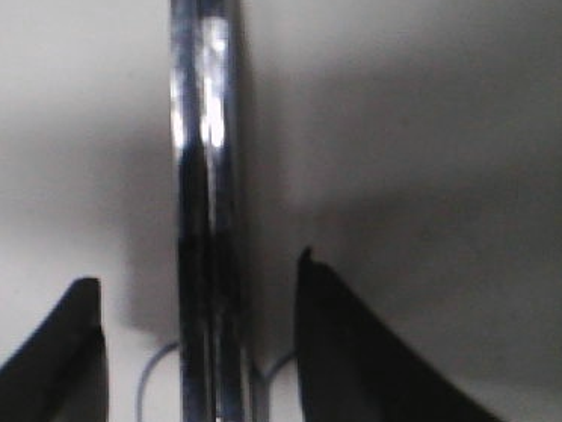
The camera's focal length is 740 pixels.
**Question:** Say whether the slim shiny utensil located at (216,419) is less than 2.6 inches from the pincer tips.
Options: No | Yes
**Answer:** Yes

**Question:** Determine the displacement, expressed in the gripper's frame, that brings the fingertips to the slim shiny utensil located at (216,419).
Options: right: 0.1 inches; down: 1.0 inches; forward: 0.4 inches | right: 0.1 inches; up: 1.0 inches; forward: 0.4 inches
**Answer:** right: 0.1 inches; down: 1.0 inches; forward: 0.4 inches

